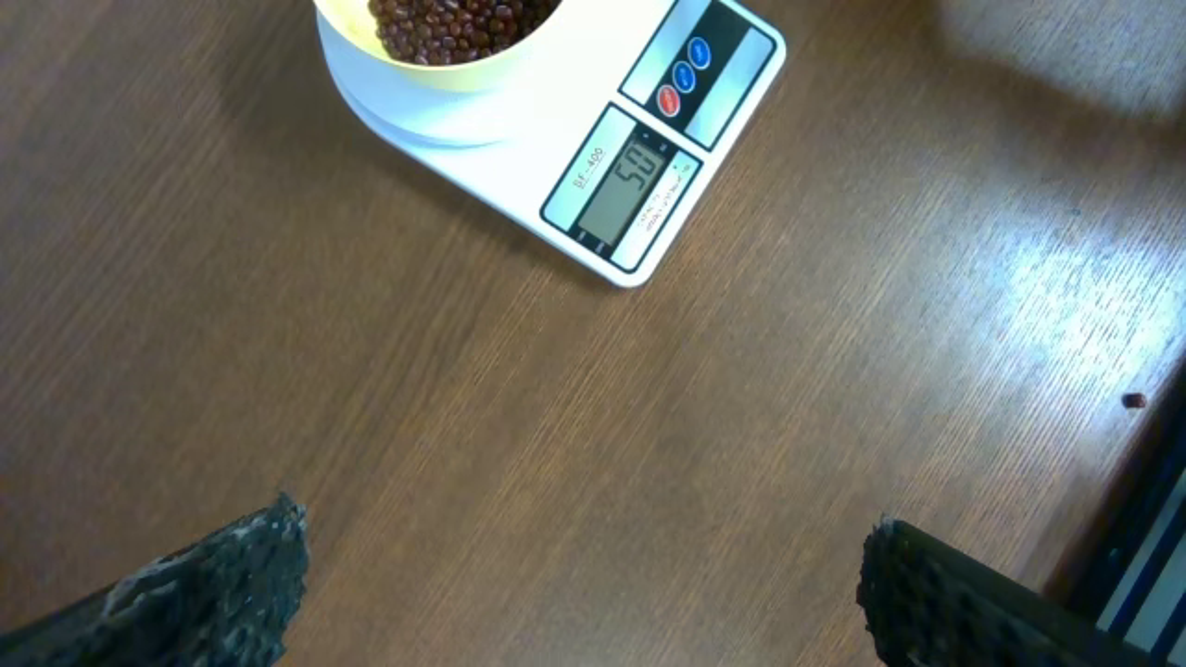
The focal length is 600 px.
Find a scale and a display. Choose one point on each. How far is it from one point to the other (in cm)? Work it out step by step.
Scale: pixel (586, 149), depth ≈ 29.4 cm
Display: pixel (636, 169), depth ≈ 29.7 cm
Gap across the image ≈ 2.6 cm
Depth gap = 29.7 - 29.4 = 0.3 cm
Straight-line distance = √(gap across the image² + depth gap²) = √(2.6² + 0.3²) = 2.6 cm
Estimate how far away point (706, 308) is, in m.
0.308
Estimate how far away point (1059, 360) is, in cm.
30.0
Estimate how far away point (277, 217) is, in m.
0.319
